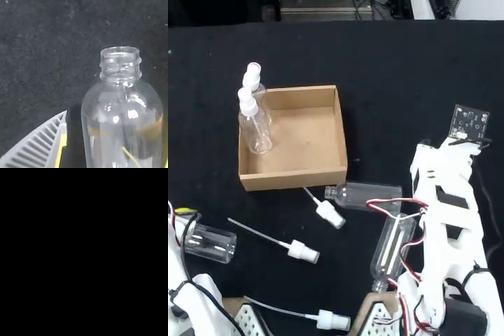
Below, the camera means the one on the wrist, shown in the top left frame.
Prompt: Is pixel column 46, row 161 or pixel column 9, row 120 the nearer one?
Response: pixel column 46, row 161

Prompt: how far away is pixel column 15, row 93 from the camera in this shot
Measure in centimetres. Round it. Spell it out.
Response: thirteen centimetres

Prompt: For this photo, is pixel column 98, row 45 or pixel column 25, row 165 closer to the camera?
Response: pixel column 25, row 165

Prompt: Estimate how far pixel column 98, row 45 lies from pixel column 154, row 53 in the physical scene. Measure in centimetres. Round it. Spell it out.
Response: three centimetres

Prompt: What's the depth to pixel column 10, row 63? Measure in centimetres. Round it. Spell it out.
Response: twelve centimetres

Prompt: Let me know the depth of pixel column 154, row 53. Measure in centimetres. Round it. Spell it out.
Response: twelve centimetres

